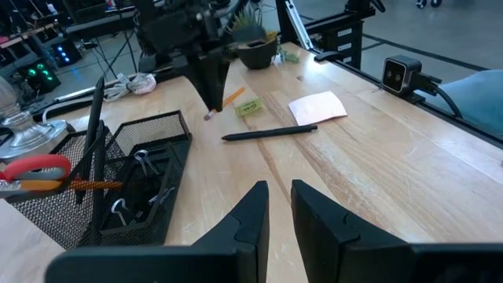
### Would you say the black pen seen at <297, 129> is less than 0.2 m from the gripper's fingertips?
Nope

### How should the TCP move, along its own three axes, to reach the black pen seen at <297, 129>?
Right: 0.053 m, down: 0.051 m, forward: 0.260 m

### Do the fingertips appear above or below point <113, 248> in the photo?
Above

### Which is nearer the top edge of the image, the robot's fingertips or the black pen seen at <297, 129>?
The black pen seen at <297, 129>

